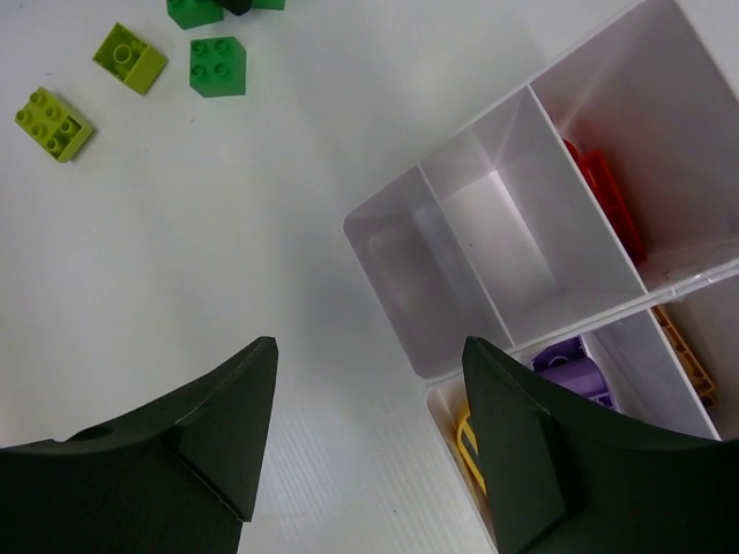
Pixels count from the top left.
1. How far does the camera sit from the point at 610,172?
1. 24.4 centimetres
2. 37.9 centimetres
1. 24.4 centimetres
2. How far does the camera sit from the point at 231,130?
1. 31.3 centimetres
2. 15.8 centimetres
1. 31.3 centimetres
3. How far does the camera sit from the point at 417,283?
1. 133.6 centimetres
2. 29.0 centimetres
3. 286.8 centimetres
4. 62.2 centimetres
2. 29.0 centimetres
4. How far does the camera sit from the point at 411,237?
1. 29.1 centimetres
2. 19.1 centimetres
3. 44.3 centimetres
1. 29.1 centimetres
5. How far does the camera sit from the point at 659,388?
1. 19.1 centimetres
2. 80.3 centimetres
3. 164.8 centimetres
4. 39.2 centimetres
1. 19.1 centimetres
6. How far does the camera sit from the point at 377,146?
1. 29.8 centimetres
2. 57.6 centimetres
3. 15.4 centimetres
1. 29.8 centimetres
